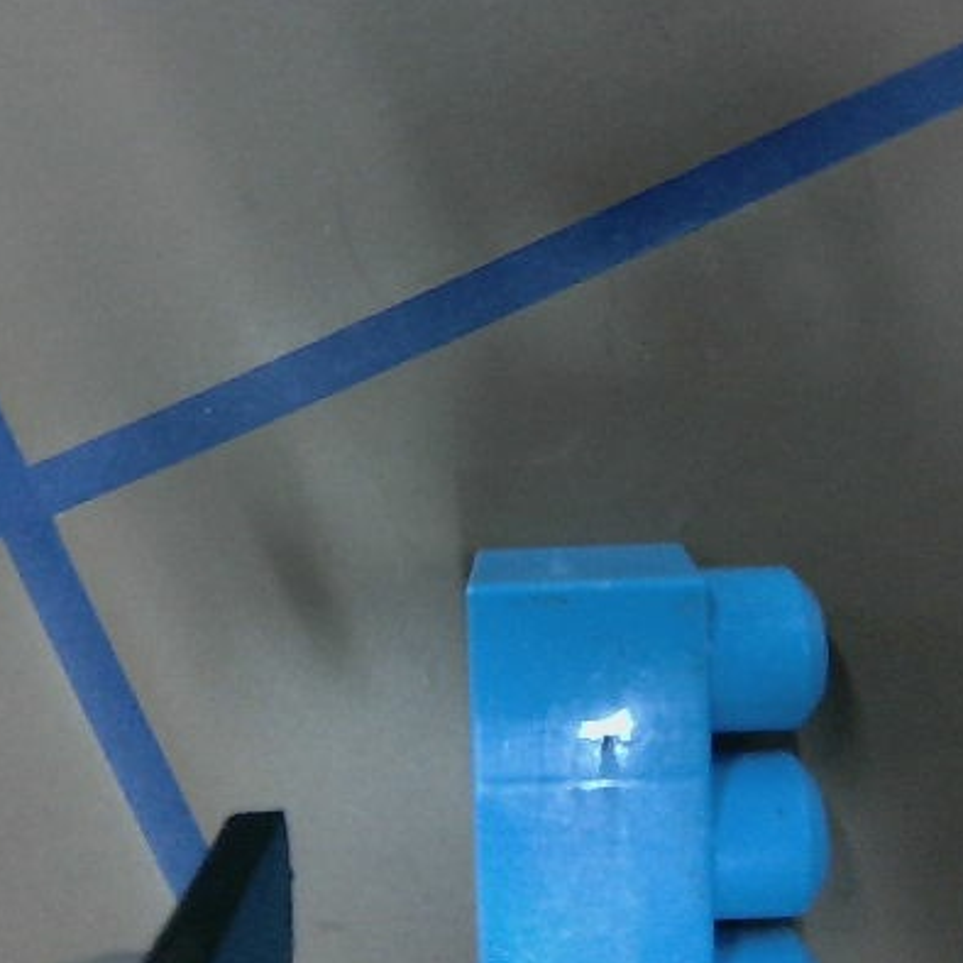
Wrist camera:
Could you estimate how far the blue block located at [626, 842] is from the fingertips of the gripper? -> 0.6 cm.
